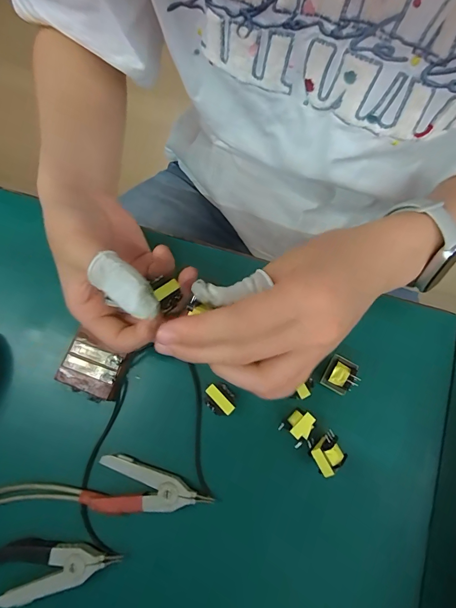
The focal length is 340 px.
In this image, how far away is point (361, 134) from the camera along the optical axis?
0.25 meters

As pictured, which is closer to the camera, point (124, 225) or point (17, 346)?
point (124, 225)

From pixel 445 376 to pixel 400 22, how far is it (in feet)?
0.80

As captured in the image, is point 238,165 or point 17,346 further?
point 238,165

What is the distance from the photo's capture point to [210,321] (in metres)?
0.17

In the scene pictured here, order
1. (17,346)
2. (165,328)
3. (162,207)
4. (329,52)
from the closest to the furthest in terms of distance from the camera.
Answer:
(165,328), (329,52), (17,346), (162,207)

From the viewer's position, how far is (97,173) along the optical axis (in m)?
0.26

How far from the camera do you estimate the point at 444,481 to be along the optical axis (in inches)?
9.45

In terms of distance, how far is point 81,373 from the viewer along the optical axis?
0.894ft

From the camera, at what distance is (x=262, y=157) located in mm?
335

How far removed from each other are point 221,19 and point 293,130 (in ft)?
0.31

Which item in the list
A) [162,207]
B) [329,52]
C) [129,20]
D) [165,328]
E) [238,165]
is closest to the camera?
[165,328]

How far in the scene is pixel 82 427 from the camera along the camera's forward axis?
273 millimetres

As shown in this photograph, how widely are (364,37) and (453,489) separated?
30.4 centimetres

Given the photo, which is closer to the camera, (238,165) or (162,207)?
(238,165)

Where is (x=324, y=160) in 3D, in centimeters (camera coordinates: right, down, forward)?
(8.2, -12.1, 28.5)

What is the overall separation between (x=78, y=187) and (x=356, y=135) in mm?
211

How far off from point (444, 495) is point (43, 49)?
494 mm

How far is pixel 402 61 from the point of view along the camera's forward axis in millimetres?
208

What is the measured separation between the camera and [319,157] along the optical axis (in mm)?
288

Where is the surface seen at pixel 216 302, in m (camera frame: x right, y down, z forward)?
(-0.006, -0.001, 0.196)

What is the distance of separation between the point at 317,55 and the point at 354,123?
0.05 metres

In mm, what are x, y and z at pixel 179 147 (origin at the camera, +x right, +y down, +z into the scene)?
(-65, -212, 456)
